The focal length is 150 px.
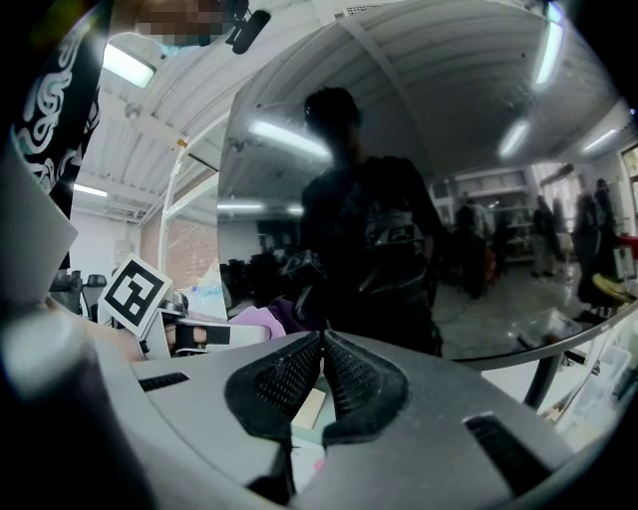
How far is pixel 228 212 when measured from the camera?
0.879 feet

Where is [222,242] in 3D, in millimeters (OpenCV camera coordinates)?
(-206, -32, 282)

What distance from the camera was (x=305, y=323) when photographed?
0.18 metres

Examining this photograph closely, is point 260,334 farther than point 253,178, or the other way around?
point 253,178

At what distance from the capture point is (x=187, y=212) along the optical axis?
582 millimetres

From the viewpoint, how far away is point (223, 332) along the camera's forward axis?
132 millimetres

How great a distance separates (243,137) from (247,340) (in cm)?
36.5

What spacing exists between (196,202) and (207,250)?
1078 millimetres

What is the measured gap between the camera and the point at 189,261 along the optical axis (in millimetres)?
1474

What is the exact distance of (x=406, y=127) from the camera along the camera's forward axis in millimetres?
107

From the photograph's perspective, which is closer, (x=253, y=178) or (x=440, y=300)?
(x=440, y=300)

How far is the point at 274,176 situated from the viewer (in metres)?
0.20

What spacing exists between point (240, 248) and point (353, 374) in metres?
0.25

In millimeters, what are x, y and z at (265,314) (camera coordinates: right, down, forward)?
(-77, 78, 194)

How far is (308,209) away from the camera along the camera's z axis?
17.1cm

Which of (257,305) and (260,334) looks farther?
(257,305)

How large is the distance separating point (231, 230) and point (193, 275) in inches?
69.43

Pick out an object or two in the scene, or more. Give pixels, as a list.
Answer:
- screen (399, 199)
